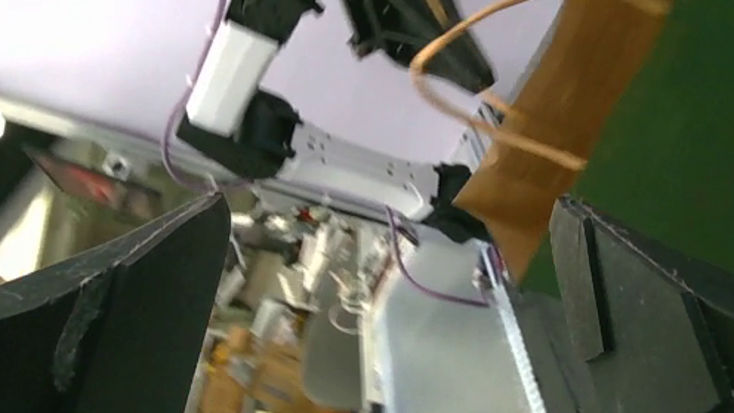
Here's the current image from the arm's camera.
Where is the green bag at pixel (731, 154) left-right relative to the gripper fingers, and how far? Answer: 159 mm right
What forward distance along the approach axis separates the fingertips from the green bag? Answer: 88 mm
